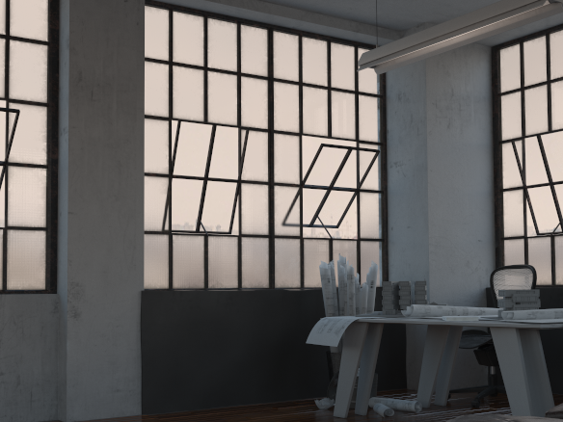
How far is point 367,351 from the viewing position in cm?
595

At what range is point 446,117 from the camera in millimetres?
7627

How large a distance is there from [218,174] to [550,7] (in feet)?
9.84

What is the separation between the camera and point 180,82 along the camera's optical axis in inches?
273

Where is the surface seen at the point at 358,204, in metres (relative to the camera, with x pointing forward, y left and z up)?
(7.77, -0.70, 0.06)

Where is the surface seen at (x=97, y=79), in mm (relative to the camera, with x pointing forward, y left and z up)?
(6308, 1313, 943)

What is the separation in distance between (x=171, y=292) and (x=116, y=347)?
571 mm

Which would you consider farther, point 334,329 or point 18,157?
point 18,157

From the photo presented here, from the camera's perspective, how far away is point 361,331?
5791mm

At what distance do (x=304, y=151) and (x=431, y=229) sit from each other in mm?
13575

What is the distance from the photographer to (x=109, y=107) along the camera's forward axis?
6333 mm

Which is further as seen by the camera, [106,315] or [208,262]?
[208,262]

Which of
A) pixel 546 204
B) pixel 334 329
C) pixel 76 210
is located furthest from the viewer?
pixel 546 204

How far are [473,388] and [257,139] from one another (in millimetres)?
2719

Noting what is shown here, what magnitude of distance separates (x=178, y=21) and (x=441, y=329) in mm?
3196

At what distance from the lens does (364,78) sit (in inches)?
312

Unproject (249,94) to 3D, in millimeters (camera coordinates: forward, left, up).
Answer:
(7262, 266, 974)

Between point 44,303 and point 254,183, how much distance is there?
1984 millimetres

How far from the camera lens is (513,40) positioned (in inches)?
305

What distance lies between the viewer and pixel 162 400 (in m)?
6.32

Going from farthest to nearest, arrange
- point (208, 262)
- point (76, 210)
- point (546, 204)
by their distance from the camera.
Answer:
point (546, 204), point (208, 262), point (76, 210)

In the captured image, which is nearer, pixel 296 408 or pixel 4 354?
pixel 4 354

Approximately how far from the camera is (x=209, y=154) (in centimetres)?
693
